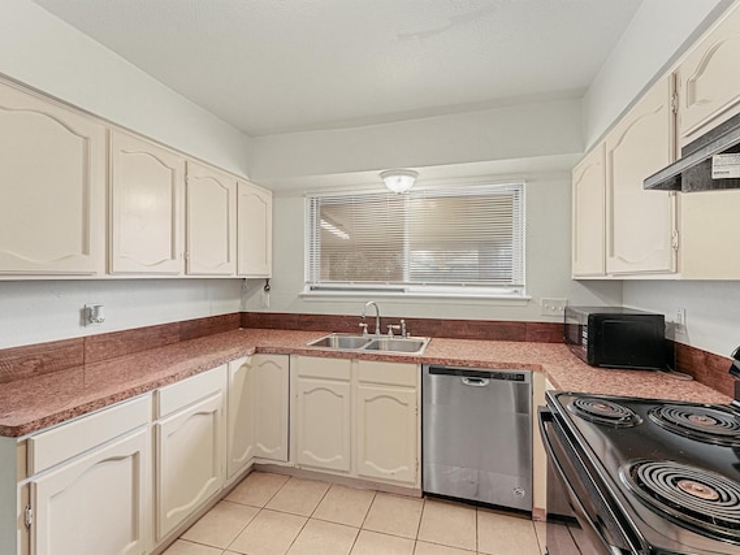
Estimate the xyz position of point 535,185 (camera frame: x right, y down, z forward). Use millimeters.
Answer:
(1192, -665, 2532)

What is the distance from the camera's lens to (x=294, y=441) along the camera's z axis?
93.5 inches

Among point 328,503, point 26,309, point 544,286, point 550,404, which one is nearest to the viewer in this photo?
point 550,404

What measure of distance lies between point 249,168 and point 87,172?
1.31 meters

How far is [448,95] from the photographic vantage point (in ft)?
7.09

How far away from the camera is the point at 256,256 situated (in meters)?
2.95

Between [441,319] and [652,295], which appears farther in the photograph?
[441,319]

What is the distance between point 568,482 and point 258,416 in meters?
2.01

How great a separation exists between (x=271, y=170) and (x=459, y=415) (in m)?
2.22

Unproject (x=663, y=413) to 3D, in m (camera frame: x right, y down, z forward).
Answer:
(0.96, 0.44, 1.13)

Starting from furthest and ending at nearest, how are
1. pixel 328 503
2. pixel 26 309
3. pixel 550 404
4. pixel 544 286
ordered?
pixel 544 286
pixel 328 503
pixel 26 309
pixel 550 404

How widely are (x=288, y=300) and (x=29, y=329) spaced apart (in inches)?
64.9

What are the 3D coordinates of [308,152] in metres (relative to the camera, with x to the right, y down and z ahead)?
(-0.45, -0.94, 2.74)

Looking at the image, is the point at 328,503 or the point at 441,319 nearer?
the point at 328,503

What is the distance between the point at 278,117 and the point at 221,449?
7.11 ft

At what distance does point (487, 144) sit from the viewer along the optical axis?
2.31 metres

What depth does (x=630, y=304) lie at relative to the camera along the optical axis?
2.24 meters

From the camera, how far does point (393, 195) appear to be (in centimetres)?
291

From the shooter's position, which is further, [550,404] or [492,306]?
[492,306]

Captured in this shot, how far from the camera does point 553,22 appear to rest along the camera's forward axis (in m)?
1.54

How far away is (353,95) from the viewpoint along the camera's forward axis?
2.21 meters

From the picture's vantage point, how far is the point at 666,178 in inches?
39.2

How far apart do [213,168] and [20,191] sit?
1166mm
